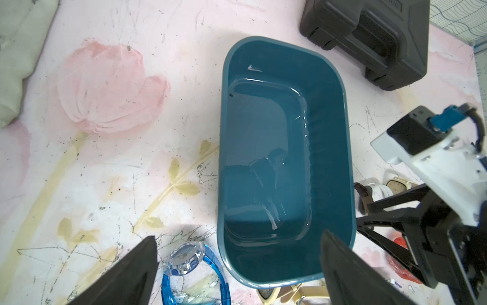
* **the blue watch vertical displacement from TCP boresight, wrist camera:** Down by 8.2 centimeters.
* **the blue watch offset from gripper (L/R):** Left by 4.8 centimeters.
